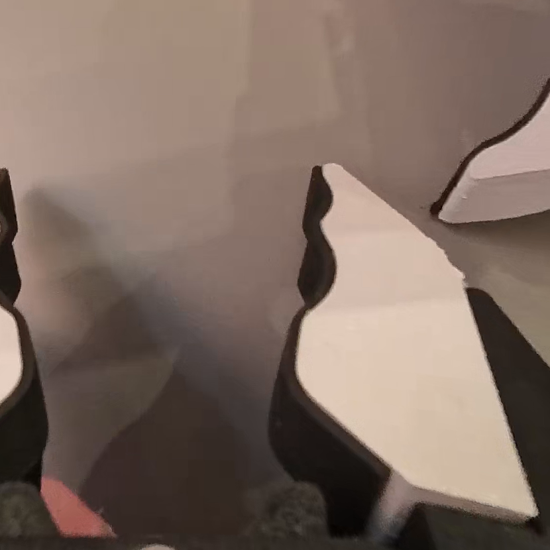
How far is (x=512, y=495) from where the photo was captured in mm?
70

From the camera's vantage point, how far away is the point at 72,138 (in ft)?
0.46

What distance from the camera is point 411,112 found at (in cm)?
15.1

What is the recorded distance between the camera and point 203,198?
0.468 feet

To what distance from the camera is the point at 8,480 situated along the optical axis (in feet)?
0.23

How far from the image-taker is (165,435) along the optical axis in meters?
0.14

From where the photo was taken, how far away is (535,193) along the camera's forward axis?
0.412 feet

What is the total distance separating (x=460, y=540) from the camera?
0.07 metres

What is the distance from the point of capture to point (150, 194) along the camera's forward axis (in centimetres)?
14.1
